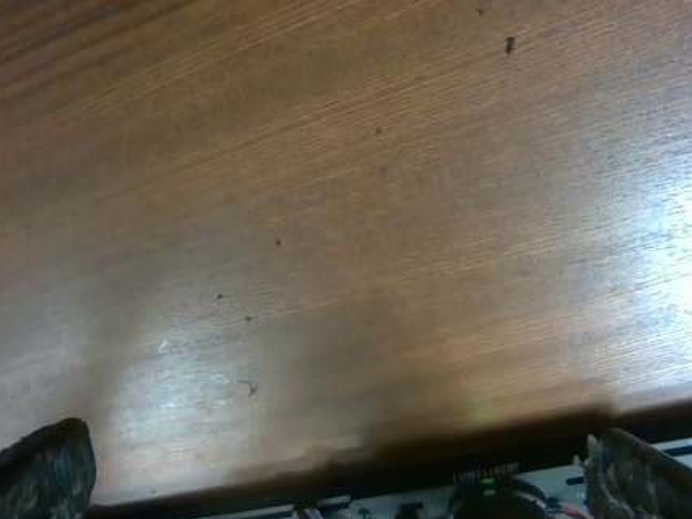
(1) Report the depth value at the surface at <550, 279>. Measure in centimeters.
Solution: 29.6
(2) Which has the larger depth value, the surface at <138, 513> or the surface at <537, 199>?
Solution: surface at <138, 513>
(3) Let me know the depth of the surface at <463, 87>. Measure in centimeters.
Solution: 25.7
(4) I'd like to know which is nearer the camera: the surface at <436, 26> or the surface at <285, 178>.
Solution: surface at <436, 26>
